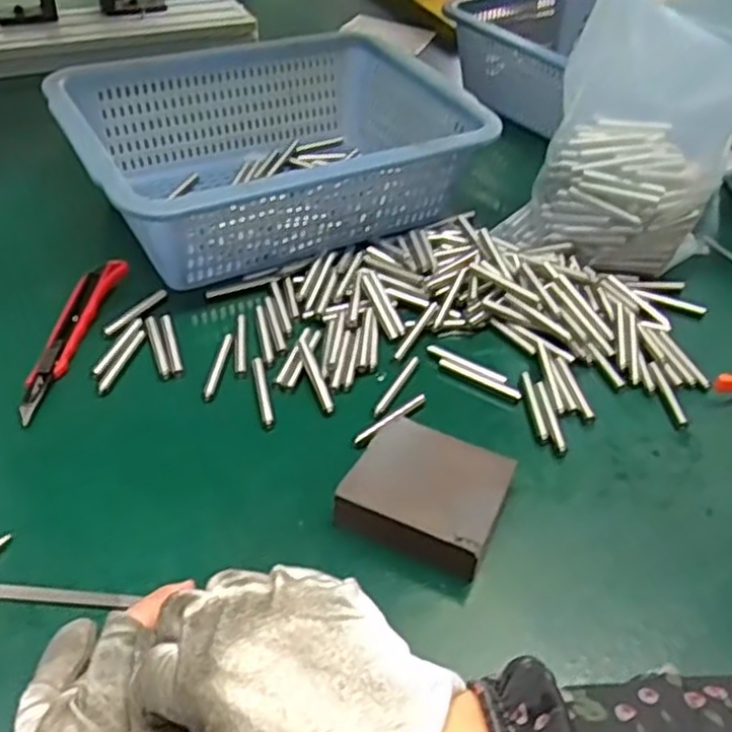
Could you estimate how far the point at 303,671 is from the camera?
0.787ft

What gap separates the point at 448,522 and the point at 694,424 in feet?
0.659

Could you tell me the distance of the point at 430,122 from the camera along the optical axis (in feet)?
2.169

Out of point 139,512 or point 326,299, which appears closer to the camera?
point 139,512

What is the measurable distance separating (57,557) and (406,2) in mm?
942

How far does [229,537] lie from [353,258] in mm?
259

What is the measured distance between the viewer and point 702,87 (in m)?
0.626

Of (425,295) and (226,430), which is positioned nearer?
(226,430)

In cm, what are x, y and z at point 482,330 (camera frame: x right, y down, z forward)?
(8.4, -2.6, 55.4)

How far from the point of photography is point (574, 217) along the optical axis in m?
0.589

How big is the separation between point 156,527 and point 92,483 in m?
0.049

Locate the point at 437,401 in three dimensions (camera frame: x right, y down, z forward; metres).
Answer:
(0.047, 0.024, 0.505)

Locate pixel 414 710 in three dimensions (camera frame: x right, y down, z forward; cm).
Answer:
(1.5, 10.6, 23.6)

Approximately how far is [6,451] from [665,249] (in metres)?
0.486

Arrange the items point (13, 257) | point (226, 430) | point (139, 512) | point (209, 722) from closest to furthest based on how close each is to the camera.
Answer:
point (209, 722)
point (139, 512)
point (226, 430)
point (13, 257)

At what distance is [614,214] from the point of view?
570 mm

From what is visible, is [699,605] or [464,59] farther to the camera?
[464,59]

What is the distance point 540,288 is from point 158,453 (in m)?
0.294

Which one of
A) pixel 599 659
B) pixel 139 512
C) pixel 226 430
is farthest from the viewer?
pixel 226 430

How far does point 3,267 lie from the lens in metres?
0.940

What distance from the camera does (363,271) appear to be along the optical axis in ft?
1.896

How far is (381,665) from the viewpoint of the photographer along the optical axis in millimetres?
251

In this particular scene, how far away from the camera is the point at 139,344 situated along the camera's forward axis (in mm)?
512
